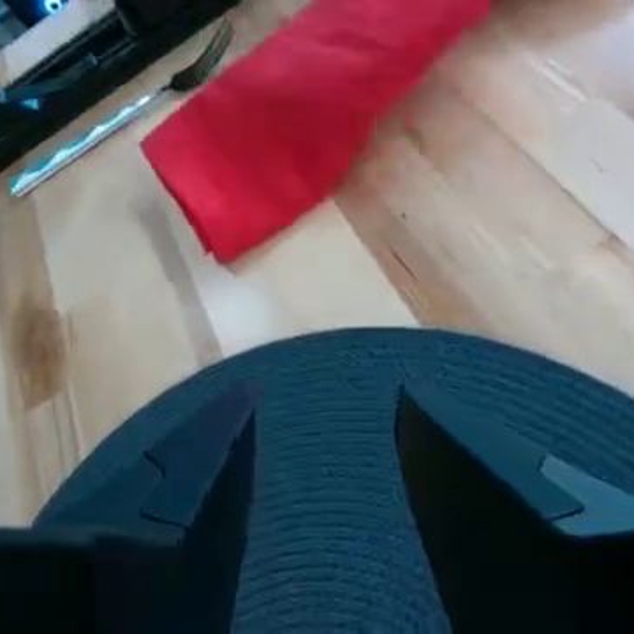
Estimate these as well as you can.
> Suppose a fan blew on the blue-and-white handle from the side that faces away from the centre of the picture. Which way would it get pushed, right or left?
right
> If the blue-and-white handle must leave the photo by the nearest side, which way does it travel, left or right?
left
